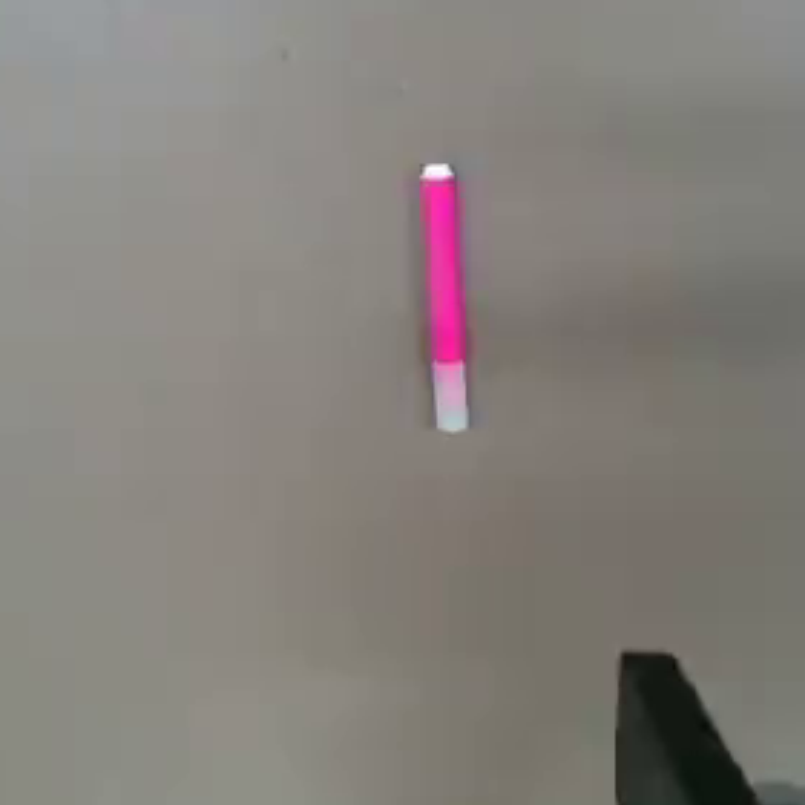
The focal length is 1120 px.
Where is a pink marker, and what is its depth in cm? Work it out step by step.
Location: (438, 176)
Opposite edges: (439, 164), (452, 431)
Size in the image = sqrt((452 - 439)^2 + (431 - 164)^2) = 267 px
True size ≈ 13.4 cm
Distance = focal length * true size / size in the image = 1120 * 13.4 / 267 = 56.2 cm
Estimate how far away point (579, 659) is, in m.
0.599
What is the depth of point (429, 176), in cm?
53.6
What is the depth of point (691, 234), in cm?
54.6
